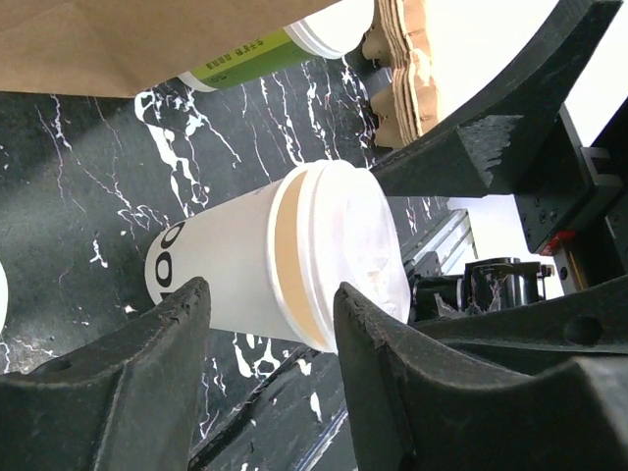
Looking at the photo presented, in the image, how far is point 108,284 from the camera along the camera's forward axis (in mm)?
221

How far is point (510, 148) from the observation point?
0.20 metres

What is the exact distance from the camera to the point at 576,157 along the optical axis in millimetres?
178

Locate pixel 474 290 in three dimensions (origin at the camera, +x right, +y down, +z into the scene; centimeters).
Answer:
(17.1, 6.0, 47.1)

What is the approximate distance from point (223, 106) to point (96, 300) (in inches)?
6.66

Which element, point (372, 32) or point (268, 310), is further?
point (372, 32)

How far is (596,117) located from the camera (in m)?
0.62

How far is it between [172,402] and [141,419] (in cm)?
2.2

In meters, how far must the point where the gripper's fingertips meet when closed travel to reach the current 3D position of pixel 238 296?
0.04

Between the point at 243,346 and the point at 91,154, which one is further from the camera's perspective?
the point at 243,346

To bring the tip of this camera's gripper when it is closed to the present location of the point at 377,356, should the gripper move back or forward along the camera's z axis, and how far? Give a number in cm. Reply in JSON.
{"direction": "back", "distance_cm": 6.2}

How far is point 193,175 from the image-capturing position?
0.918 ft

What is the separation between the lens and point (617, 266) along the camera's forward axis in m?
0.17

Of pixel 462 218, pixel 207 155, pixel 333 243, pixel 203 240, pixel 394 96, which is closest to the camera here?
pixel 333 243

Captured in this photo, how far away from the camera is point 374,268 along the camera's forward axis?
7.91 inches

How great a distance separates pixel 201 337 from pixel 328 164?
0.09 metres

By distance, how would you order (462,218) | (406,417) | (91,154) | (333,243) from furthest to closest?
(462,218)
(91,154)
(333,243)
(406,417)

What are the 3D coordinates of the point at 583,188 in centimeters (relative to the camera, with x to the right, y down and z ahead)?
(10.5, -1.8, 17.4)

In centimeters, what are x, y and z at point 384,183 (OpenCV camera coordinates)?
(3.5, -2.6, 22.1)

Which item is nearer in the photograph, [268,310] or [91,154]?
[268,310]

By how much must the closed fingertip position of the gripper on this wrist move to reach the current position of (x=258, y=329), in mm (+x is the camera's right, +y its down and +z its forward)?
(-9, 23, 40)

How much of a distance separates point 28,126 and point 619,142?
260 millimetres

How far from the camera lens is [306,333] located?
0.17 meters

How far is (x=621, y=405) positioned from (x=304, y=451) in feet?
1.15

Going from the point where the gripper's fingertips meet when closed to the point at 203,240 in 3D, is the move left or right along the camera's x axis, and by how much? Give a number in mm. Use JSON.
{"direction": "left", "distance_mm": 38}

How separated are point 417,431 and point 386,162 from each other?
169 millimetres

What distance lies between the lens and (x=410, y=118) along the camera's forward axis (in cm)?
46.8
